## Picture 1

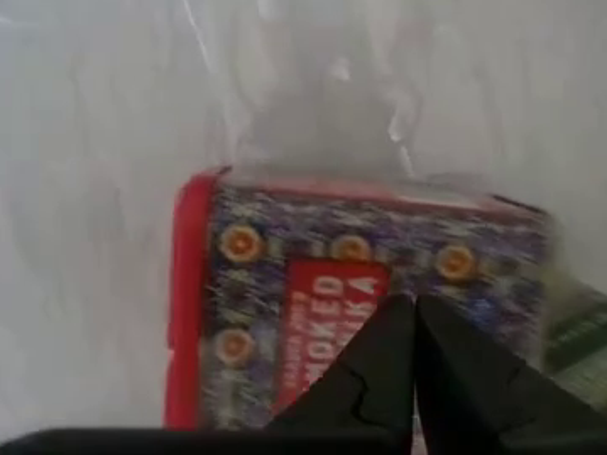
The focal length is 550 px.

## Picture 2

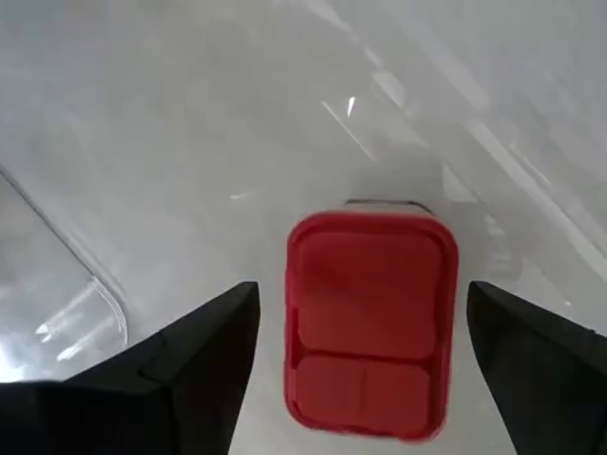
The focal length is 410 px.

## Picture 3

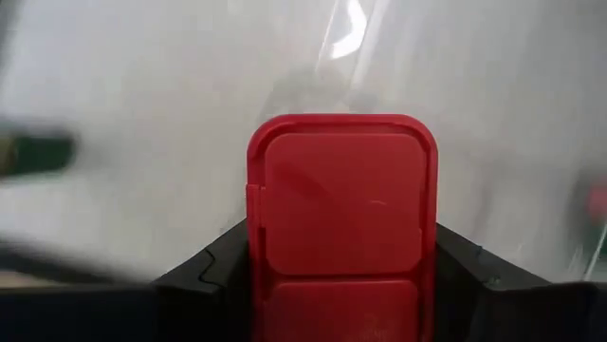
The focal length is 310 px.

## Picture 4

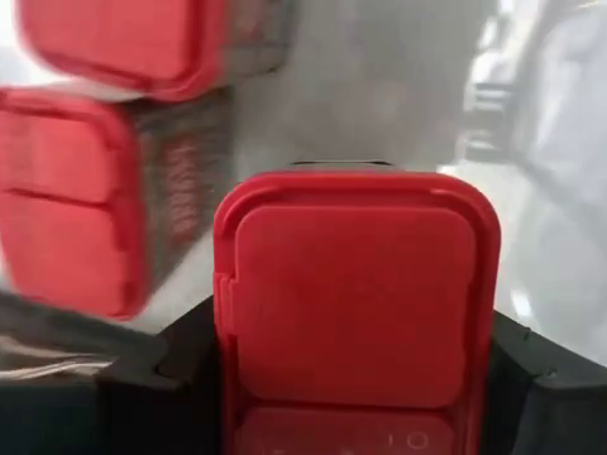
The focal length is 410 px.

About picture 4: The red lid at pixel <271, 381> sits 7.2 centimetres from the camera.
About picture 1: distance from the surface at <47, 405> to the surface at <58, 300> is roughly 3.2 centimetres
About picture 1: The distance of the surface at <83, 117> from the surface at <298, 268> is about 8.2 centimetres.
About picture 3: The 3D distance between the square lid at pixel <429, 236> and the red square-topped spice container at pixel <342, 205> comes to 2.3 centimetres.
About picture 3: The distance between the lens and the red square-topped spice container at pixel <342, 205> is 7.4 centimetres.
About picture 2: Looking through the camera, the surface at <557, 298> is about 17.3 centimetres away.
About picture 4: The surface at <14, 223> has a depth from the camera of 11.4 centimetres.
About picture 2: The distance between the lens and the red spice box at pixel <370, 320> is 10.8 centimetres.
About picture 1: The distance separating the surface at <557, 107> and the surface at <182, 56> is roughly 10.9 centimetres.
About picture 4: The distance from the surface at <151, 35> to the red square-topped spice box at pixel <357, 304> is 7.0 centimetres.
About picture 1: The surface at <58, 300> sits 16.5 centimetres from the camera.
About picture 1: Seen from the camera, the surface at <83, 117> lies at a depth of 15.6 centimetres.
